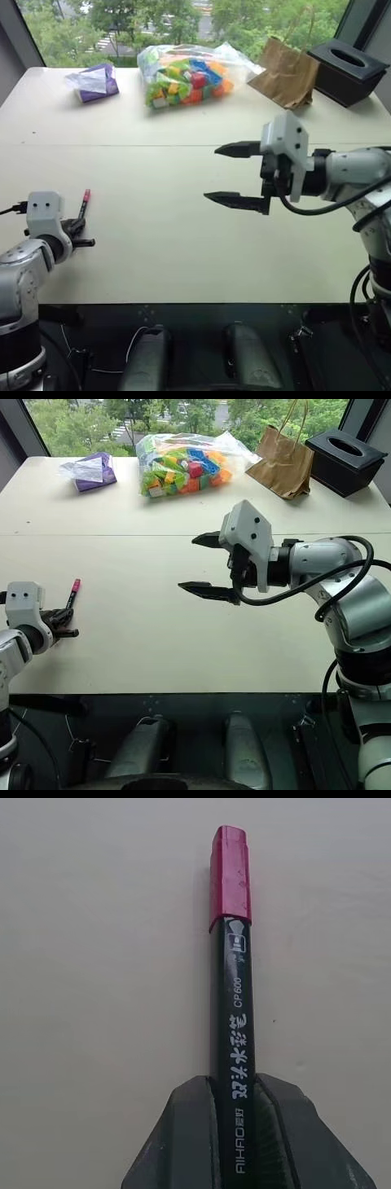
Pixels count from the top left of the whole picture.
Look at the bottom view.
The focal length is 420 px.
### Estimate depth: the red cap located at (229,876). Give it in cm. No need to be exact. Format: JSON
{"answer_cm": 12}

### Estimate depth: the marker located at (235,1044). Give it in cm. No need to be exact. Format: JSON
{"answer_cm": 10}

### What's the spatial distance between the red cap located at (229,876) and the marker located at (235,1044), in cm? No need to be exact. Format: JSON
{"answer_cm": 5}

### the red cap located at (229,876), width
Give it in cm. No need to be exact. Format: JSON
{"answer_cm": 1}

